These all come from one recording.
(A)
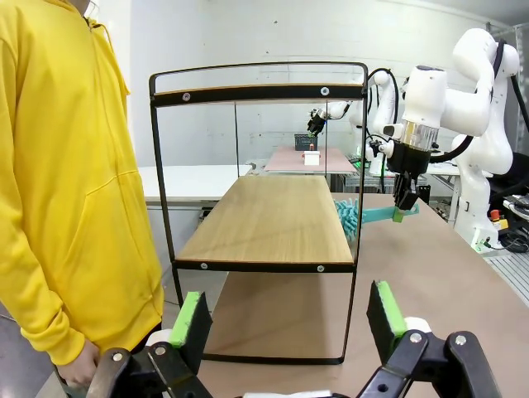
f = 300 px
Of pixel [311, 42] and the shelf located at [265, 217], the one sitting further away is pixel [311, 42].
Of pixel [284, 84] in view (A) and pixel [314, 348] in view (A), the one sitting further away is pixel [314, 348] in view (A).
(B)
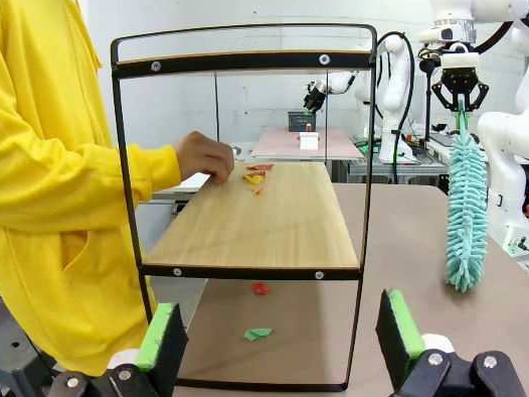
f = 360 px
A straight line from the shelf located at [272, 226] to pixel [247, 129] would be 3159 millimetres long.
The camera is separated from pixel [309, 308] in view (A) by 482 millimetres.
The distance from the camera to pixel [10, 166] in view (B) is 323 millimetres.
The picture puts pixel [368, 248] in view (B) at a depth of 686 millimetres.
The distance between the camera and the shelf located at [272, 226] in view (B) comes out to 395 millimetres.
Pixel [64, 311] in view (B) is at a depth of 418 millimetres.
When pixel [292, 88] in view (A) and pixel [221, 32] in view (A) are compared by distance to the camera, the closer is pixel [292, 88] in view (A).
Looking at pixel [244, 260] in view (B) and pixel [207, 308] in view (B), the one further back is pixel [207, 308] in view (B).
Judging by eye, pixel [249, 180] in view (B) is 553 millimetres from the camera.
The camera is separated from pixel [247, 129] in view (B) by 3470 millimetres.
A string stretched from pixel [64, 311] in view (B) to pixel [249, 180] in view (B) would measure 330 millimetres.
